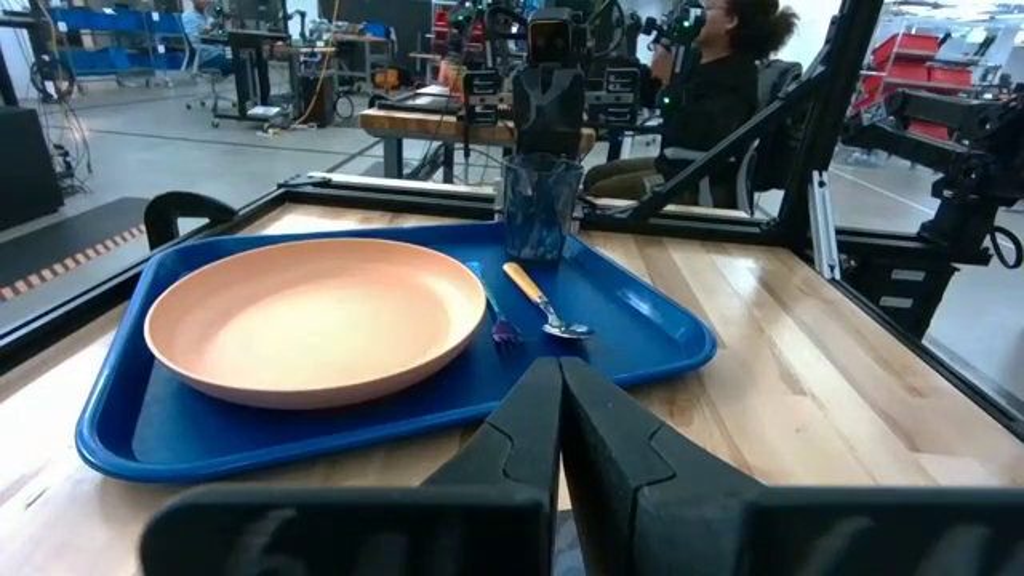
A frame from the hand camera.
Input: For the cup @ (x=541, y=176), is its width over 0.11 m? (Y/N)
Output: N
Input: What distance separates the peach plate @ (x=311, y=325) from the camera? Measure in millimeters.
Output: ~435 mm
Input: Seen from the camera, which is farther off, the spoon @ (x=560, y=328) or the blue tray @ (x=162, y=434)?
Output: The spoon
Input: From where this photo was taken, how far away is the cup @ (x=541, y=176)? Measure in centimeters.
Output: ~55 cm
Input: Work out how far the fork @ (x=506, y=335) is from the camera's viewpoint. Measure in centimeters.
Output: ~44 cm
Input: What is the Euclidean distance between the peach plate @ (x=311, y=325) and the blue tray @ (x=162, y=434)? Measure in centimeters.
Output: ~14 cm
